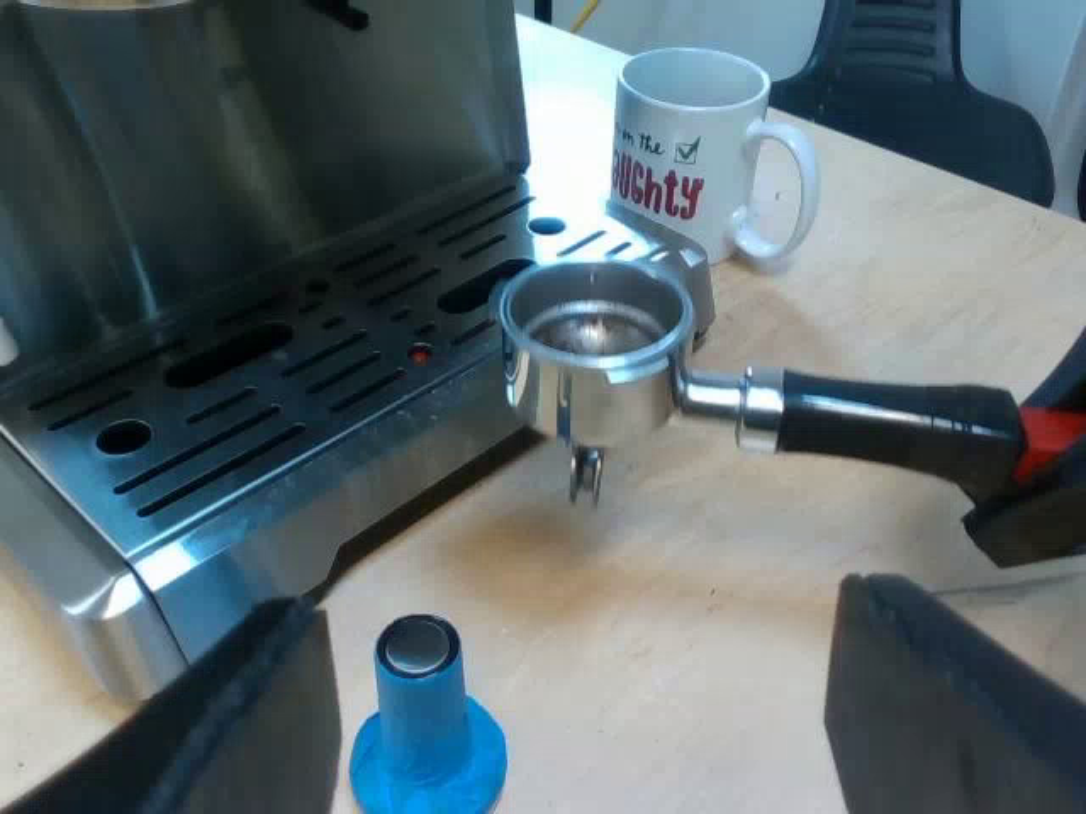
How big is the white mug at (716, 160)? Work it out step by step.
Physical size ≈ 11.5 cm
Opposite edges: (712, 262), (721, 53)
Size in the image = √((721 − 712)² + (262 − 53)²) = 209 px
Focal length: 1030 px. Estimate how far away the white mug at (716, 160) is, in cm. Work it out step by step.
Depth = focal length × physical size ÷ size in the image = 1030 × 11.5 ÷ 209 = 56.7 cm
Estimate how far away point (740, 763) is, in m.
0.350
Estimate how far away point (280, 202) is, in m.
0.454
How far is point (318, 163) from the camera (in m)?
0.459
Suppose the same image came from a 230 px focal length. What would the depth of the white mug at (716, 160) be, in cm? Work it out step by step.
Depth = focal length × physical size ÷ size in the image = 230 × 11.5 ÷ 209 = 12.7 cm
